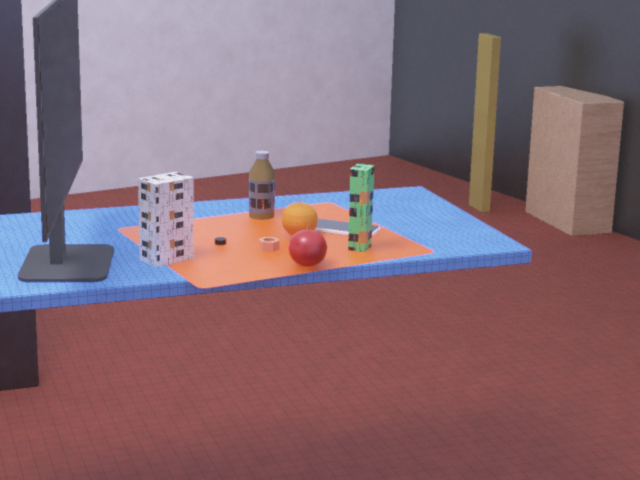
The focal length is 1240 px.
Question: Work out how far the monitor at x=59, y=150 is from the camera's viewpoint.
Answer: about 2.29 metres

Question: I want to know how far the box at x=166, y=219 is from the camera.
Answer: about 2.44 metres

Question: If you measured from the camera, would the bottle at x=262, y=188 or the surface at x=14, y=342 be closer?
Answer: the bottle at x=262, y=188

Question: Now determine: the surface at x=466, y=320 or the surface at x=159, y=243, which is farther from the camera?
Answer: the surface at x=466, y=320

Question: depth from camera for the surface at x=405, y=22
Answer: about 6.65 metres

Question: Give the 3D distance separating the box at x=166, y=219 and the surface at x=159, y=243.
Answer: about 0.05 metres

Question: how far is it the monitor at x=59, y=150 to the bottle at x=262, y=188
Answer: about 0.60 metres

